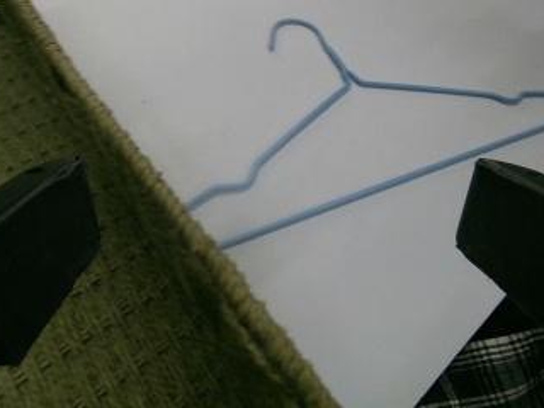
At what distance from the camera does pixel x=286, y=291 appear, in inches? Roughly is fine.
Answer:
9 inches
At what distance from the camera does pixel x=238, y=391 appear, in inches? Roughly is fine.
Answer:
7 inches
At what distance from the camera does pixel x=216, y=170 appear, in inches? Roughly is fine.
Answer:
10 inches
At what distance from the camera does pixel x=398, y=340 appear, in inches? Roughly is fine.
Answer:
9 inches
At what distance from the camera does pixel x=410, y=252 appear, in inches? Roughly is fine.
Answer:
10 inches
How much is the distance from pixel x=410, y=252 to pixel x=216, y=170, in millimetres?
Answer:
143 millimetres
